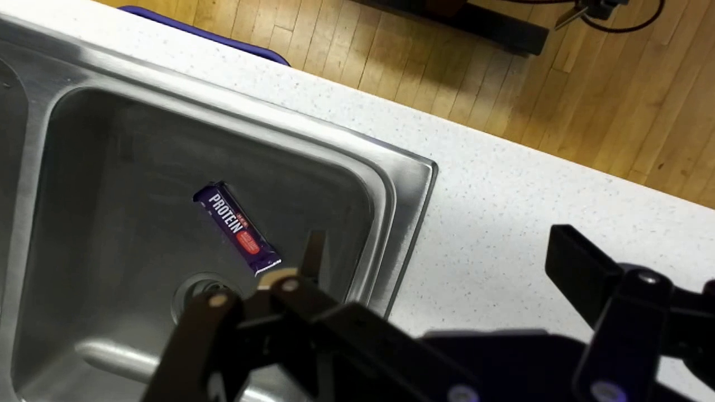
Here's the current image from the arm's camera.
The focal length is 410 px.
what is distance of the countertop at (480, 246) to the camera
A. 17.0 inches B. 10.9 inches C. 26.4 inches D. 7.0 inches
A.
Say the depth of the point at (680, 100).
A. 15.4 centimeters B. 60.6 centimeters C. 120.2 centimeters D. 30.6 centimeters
C.
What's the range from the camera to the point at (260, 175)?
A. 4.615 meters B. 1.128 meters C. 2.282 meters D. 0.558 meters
D.
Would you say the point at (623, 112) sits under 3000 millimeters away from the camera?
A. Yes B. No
A.
